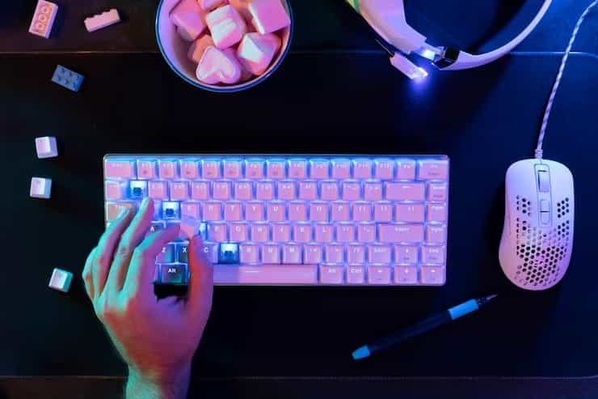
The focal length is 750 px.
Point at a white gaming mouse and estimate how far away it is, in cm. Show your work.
Location: (537, 223)
Endpoints: (532, 288), (541, 159)
Span in the image = √((541 - 532)² + (288 - 159)²) = 129 px
True span ≈ 11.7 cm
Depth = focal length × true span / span in the image = 750 × 11.7 / 129 = 68.0 cm
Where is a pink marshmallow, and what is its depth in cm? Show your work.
Location: (218, 67)
Endpoints: (199, 64), (241, 70)
Span in the image = √((241 - 199)² + (70 - 64)²) = 42 px
True span ≈ 3.7 cm
Depth = focal length × true span / span in the image = 750 × 3.7 / 42 = 66.1 cm
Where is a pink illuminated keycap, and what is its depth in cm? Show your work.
Location: (267, 274)
Endpoints: (214, 275), (317, 273)
Span in the image = √((317 - 214)² + (275 - 273)²) = 103 px
True span ≈ 9.3 cm
Depth = focal length × true span / span in the image = 750 × 9.3 / 103 = 67.7 cm
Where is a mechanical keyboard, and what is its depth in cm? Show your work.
Location: (292, 215)
Endpoints: (106, 201), (445, 227)
Span in the image = √((445 - 106)² + (227 - 201)²) = 340 px
True span ≈ 30.4 cm
Depth = focal length × true span / span in the image = 750 × 30.4 / 340 = 67.1 cm
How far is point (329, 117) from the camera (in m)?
0.703
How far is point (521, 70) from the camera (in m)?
0.696
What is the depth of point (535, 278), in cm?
68.7
